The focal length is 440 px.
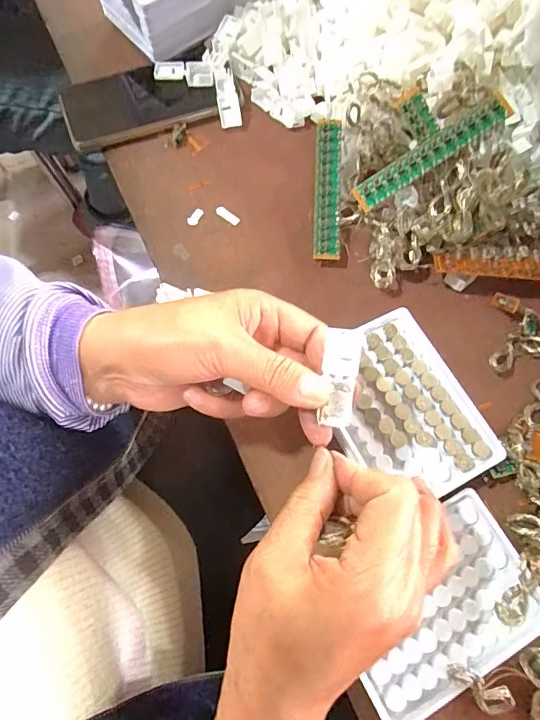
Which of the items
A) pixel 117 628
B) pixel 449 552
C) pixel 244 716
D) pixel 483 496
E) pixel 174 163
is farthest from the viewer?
pixel 174 163

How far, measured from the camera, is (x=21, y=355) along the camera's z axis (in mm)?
245

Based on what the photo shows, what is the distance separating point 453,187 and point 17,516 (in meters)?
0.374

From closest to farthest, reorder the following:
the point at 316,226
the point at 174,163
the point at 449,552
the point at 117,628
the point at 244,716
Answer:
the point at 244,716, the point at 449,552, the point at 117,628, the point at 316,226, the point at 174,163

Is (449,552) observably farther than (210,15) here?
No

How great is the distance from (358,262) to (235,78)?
24.8 cm

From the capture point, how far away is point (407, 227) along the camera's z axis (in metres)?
0.363

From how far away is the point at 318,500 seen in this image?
219mm

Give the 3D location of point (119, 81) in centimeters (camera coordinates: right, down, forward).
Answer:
(-16.8, -31.2, 49.7)

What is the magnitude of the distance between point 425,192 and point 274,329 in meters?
0.232

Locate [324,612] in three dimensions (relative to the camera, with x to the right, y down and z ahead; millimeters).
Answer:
(23, 104, 183)

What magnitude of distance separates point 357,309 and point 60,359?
0.234 meters

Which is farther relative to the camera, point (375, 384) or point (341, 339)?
point (375, 384)

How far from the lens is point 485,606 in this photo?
290 mm

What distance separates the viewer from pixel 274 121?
17.18 inches

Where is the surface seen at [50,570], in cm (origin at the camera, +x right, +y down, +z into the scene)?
(-12.4, 11.9, 25.1)

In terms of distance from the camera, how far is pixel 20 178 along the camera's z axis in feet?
4.360

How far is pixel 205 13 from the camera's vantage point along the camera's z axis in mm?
446

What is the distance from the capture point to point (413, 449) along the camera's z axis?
0.311m

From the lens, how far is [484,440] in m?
0.314

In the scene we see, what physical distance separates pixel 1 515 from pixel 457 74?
0.451 m

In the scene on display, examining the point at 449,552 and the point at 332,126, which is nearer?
the point at 449,552

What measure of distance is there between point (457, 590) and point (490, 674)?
4.7 cm
